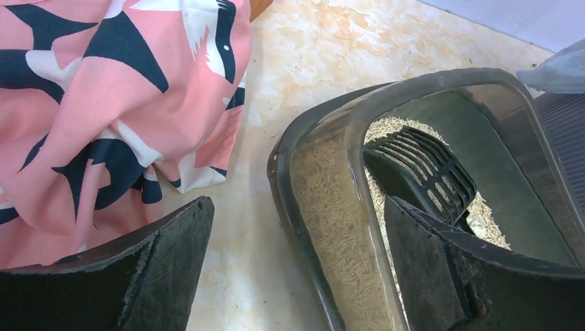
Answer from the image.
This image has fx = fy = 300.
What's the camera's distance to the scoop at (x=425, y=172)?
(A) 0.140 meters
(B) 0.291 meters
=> (B)
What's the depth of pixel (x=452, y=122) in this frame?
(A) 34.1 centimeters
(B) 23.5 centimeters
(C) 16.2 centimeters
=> (A)
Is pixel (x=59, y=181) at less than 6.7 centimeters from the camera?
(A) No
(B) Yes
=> (A)
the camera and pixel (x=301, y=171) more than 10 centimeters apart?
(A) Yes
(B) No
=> (A)
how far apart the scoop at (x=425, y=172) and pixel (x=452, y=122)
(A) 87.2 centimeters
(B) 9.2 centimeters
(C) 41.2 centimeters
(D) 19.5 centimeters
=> (B)
